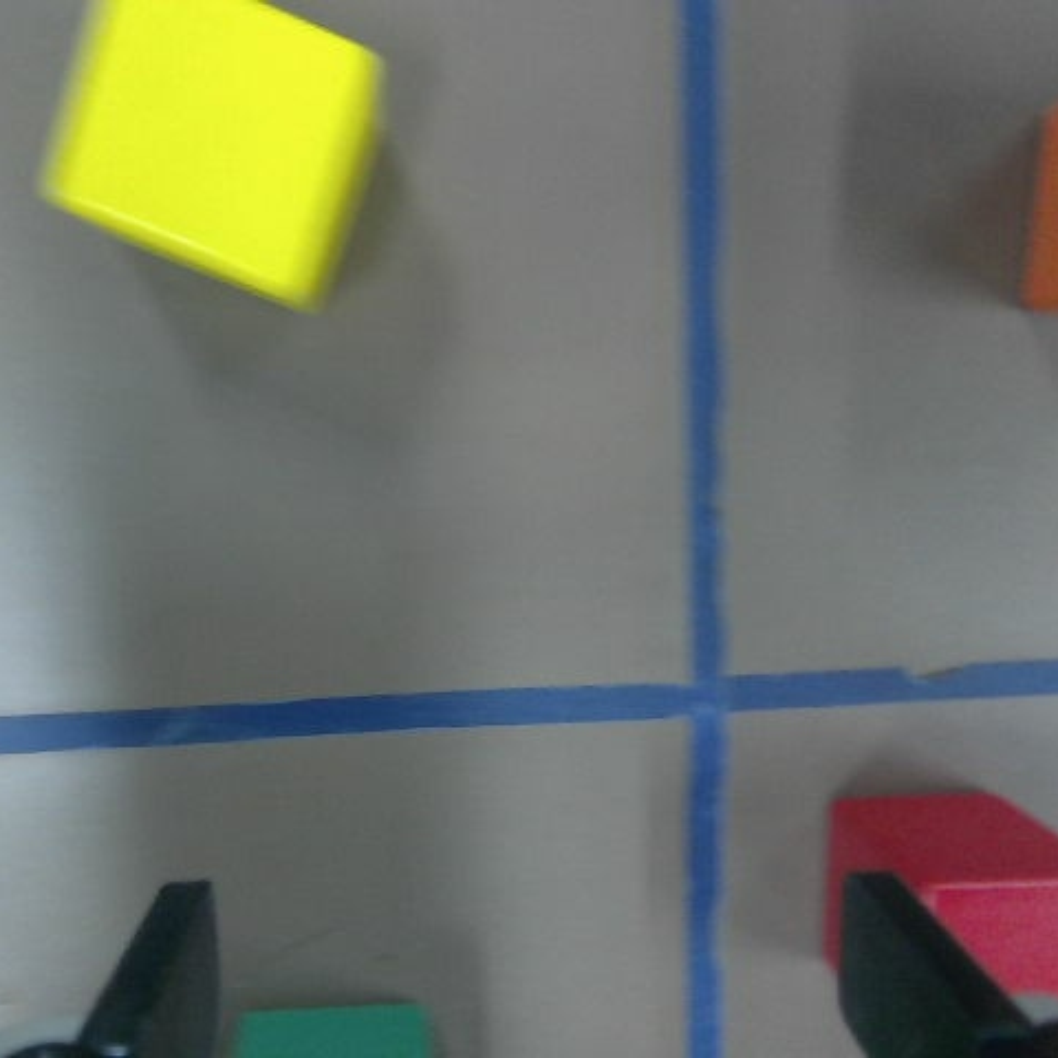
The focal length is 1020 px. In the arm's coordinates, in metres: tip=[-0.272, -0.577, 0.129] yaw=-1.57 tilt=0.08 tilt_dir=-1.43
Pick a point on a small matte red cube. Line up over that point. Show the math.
Small matte red cube: at (1010, 887)
Spot straight below the gripper: (452, 687)
Gap right in the image ≈ 0.140 m
Gap up in the image ≈ -0.048 m
Image right, in the arm's axes = (cos(yaw), sin(yaw)) = (cos(-1.57), sin(-1.57)) = (0.001, -1.000)
Image up, in the arm's axes = (-sin(yaw), cos(yaw)) = (1.000, 0.001)
Move = gap right * image right + gap up * image up = 0.140 * (0.001, -1.000) + (-0.048) * (1.000, 0.001) = (-0.048, -0.140) m
Goal = tip + move = (-0.272, -0.577) + (-0.048, -0.140) = (-0.320, -0.717) m
Length of the move = sqrt((-0.048)^2 + (-0.140)^2) = 0.148 m
Lined up to begin with (within 0.02 m)? 0.148 >= 0.02, so no
